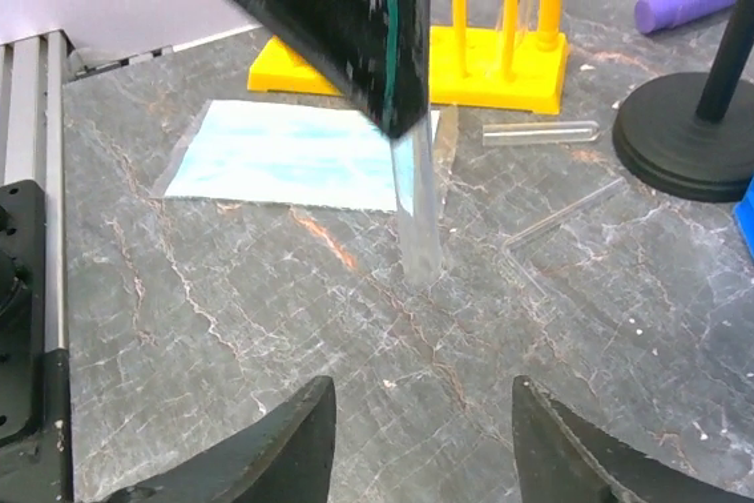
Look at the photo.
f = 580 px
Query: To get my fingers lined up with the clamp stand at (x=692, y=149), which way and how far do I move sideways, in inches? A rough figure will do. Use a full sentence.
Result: Laterally, the clamp stand at (x=692, y=149) lies away from the gripper tips by 6 in to the right.
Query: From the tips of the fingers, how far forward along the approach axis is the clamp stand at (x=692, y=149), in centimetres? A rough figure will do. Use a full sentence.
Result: Depth-wise, along the approach, the clamp stand at (x=692, y=149) lies in front of the fingers by 22 cm.
